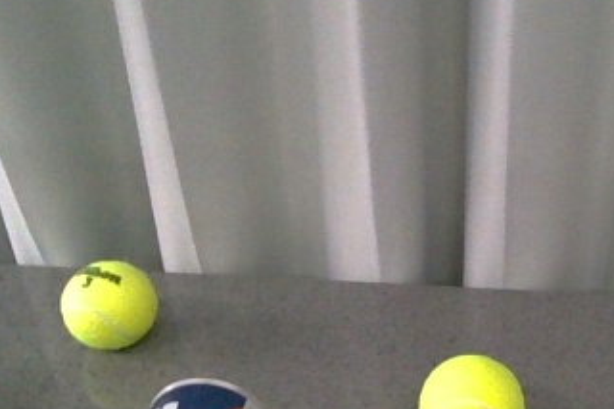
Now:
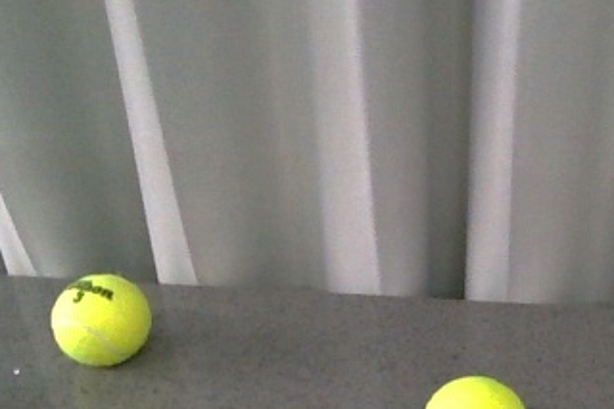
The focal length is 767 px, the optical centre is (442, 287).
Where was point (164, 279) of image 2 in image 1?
[169, 268]
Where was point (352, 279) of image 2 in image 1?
[352, 267]
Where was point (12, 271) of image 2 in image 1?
[21, 261]
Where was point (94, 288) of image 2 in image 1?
[103, 274]
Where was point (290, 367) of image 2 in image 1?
[293, 351]
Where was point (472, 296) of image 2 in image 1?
[470, 283]
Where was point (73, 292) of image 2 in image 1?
[82, 278]
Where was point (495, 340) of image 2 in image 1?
[492, 325]
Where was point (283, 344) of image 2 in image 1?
[285, 329]
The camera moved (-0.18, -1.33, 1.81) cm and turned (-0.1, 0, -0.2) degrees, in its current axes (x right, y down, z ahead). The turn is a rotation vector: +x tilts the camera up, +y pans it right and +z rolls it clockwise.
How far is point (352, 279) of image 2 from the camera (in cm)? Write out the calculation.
In image 1: (352, 267)
Lens distortion: small
Without the rotation = (352, 267) rotated by (0.1, 0, 0.2) degrees = (352, 265)
Parallax in y = 265 - 279 = -14 px
Pixels from centre = 265 - 287 = -22 px
Depth = (focal length * move down - pixels from centre * move ahead) / parallax = (767 * (-1.33) - (-22) * 1.81) / (-14) = (-1020.11 - (-39.82)) / (-14) = -980.29 / (-14) = 70.0 cm
